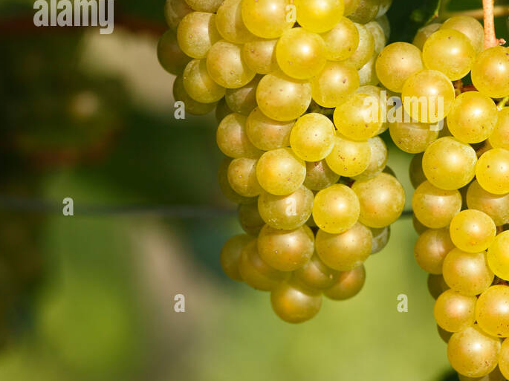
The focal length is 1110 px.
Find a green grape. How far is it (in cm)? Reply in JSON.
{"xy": [345, 247], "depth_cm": 34.6}
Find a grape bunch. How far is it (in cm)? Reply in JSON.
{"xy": [290, 73], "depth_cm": 32.5}
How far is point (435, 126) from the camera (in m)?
0.335
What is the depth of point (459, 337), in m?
0.338
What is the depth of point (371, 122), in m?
0.331
